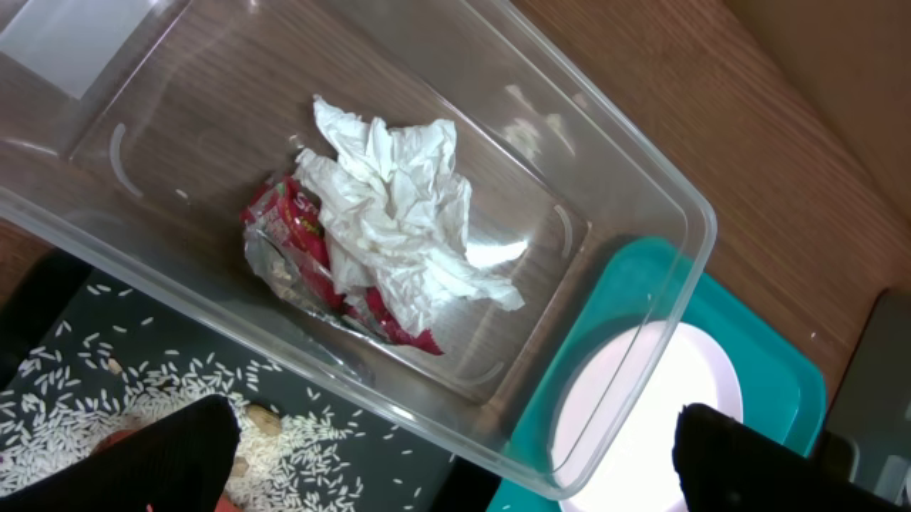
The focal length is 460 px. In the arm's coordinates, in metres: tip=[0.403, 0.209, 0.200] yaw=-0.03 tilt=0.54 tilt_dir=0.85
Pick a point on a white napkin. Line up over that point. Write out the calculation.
White napkin: pixel (393, 194)
Spot straight below the gripper: (339, 303)
Error right in the picture ≈ 0.030 m
Error up in the picture ≈ 0.063 m
Picture right, in the arm's axes = (cos(yaw), sin(yaw)) = (cos(-0.03), sin(-0.03)) = (1.000, -0.030)
Picture up, in the arm's axes = (-sin(yaw), cos(yaw)) = (0.030, 1.000)
Move = error right × picture right + error up × picture up = 0.030 × (1.000, -0.030) + 0.063 × (0.030, 1.000) = (0.032, 0.062) m
Target = tip + move = (0.403, 0.209) + (0.032, 0.062) = (0.435, 0.271) m
Length of the move = √(0.032² + 0.062²) = 0.070 m
Lined up before the move (within 0.02 m)? 0.070 ≥ 0.02, so no
